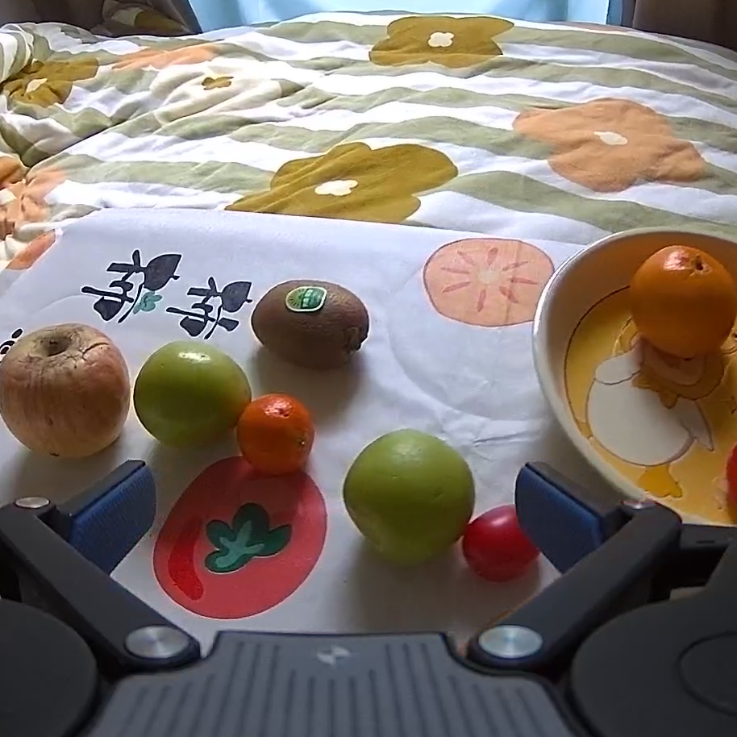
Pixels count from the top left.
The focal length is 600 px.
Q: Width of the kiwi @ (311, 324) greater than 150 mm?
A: no
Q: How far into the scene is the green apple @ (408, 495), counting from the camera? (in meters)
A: roughly 0.217 m
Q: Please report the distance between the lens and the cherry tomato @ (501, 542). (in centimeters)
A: roughly 21.7 cm
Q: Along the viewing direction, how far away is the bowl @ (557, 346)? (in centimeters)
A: roughly 28.4 cm
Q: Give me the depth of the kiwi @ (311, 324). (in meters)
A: roughly 0.301 m
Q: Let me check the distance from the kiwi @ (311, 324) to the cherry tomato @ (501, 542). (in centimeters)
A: roughly 14.2 cm
